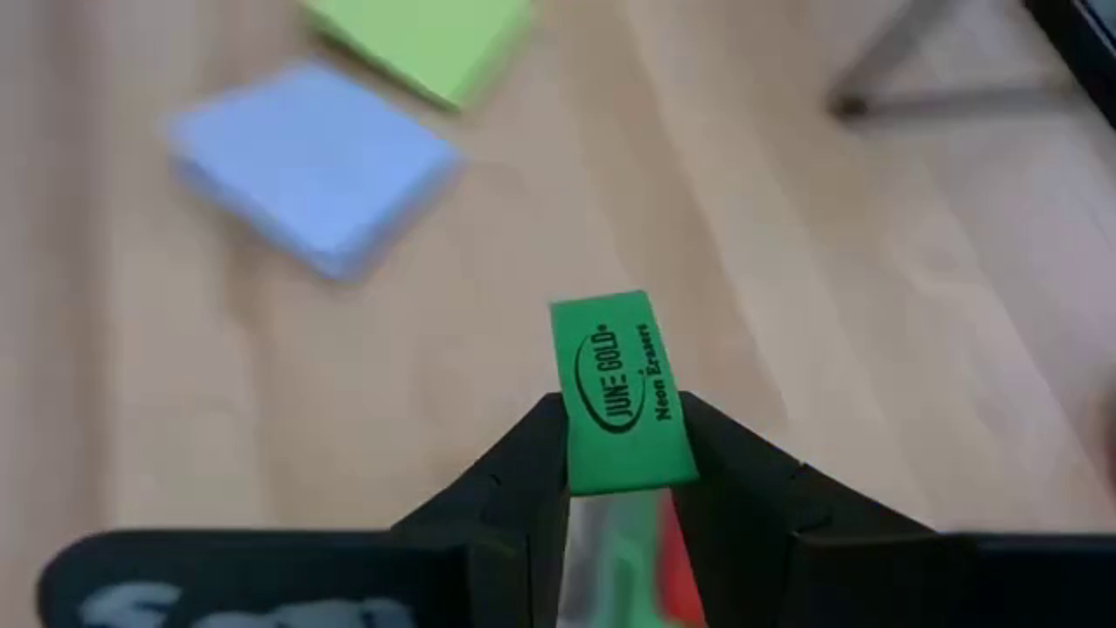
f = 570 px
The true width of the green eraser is 2 cm.
